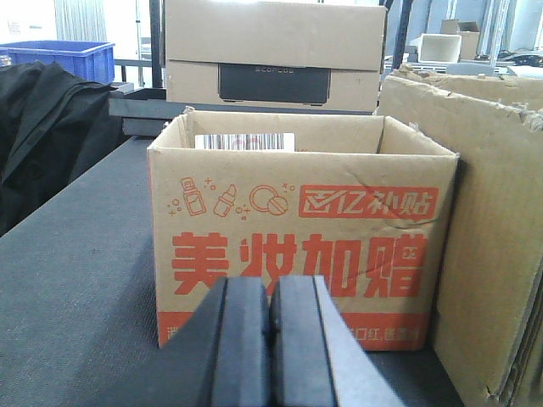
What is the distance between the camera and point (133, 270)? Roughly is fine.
0.41 meters
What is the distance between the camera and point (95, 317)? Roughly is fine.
0.34 meters
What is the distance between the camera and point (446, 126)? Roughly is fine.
0.30 meters
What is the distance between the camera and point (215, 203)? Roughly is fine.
0.27 meters
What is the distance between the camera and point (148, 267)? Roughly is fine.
0.42 meters
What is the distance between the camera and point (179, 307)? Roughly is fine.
0.30 meters
